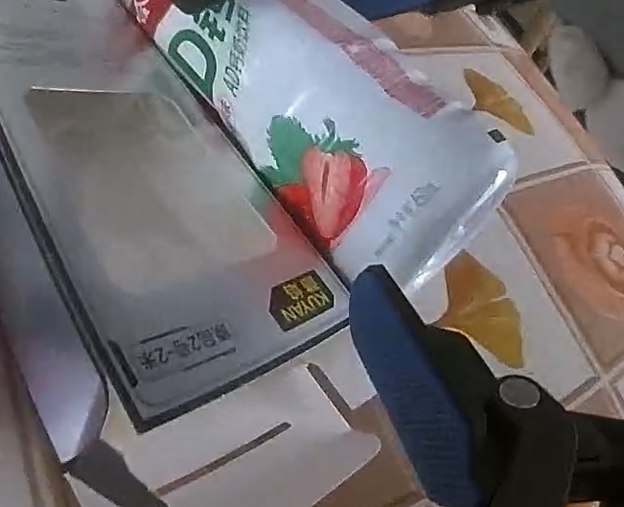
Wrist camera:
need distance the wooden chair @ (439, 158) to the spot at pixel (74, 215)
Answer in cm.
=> I don't see the wooden chair anywhere in the frame.
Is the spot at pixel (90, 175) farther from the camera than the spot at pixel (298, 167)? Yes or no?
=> No
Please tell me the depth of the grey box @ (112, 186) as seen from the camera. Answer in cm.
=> I'd estimate 13.7 cm.
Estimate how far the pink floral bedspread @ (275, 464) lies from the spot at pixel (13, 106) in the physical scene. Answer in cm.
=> The camera can't see the pink floral bedspread from here.
